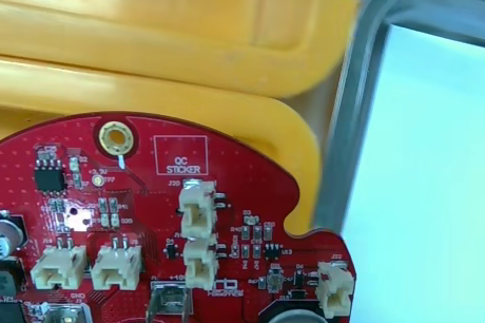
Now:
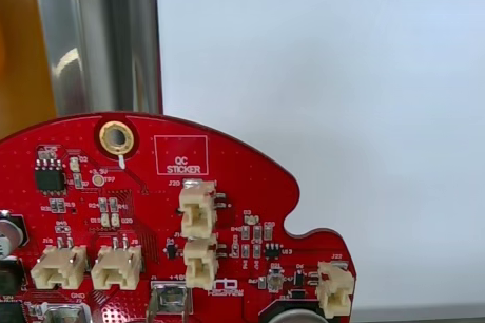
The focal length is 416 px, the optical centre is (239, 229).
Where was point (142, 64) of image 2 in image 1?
[341, 196]
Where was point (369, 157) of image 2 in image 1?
[456, 265]
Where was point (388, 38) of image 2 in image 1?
[478, 195]
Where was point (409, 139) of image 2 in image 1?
[480, 256]
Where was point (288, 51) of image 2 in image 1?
[422, 196]
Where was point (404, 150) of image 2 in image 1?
[477, 262]
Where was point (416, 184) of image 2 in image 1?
[481, 284]
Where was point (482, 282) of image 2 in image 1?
out of view
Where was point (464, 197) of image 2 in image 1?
out of view
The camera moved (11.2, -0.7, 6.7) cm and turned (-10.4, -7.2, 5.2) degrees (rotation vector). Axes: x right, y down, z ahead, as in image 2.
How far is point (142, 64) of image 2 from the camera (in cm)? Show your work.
Match in image 1: (341, 196)
Lens distortion: small
With the camera's turn undone = (341, 196) rotated by (10.4, 7.2, -5.2) degrees = (396, 103)
Shift in x = 396 - 142 = 254 px
Pixels from centre = 396 - 239 = 157 px
Depth = (focal length * move right - pixels from centre * move ahead) / shift = (416 * 11.2 - 157 * 6.7) / 254 = (4659.2 - 1051.9) / 254 = 3607.3 / 254 = 14.2 cm
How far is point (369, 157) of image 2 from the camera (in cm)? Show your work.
Match in image 1: (456, 265)
Lens distortion: small
With the camera's turn undone = (456, 265) rotated by (10.4, 7.2, -5.2) degrees = (528, 165)
Shift in x = 528 - 369 = 159 px
Pixels from centre = 528 - 239 = 289 px
Depth = (focal length * move right - pixels from centre * move ahead) / shift = (416 * 11.2 - 289 * 6.7) / 159 = (4659.2 - 1936.3) / 159 = 2722.9 / 159 = 17.1 cm
